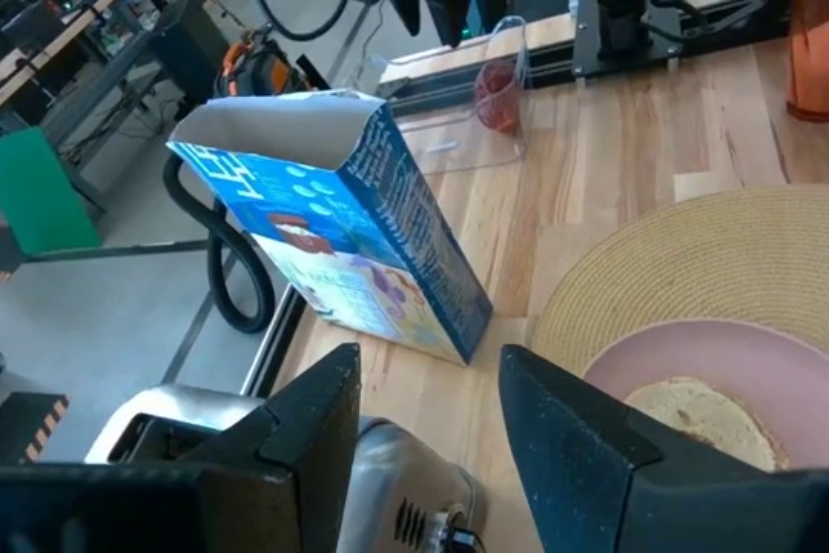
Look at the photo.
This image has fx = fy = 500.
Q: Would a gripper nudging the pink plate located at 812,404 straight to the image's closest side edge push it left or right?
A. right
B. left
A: A.
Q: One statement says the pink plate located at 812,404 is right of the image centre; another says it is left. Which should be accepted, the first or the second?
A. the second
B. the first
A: B.
